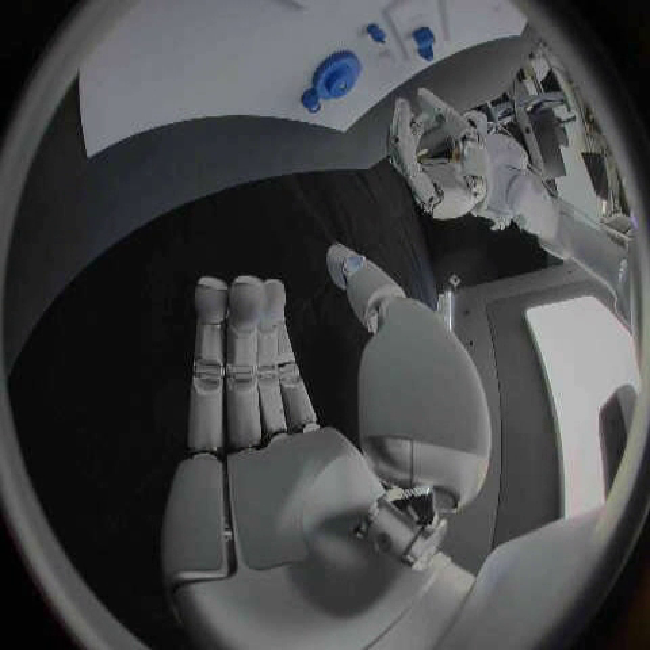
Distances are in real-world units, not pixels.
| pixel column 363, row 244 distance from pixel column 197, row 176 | 41.7 in. |
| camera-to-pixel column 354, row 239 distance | 42.0 in. |
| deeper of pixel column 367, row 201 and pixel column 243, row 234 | Pixel column 367, row 201. |
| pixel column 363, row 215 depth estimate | 46.2 in. |
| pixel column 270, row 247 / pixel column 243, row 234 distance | 4.4 in. |
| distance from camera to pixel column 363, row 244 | 43.7 in. |
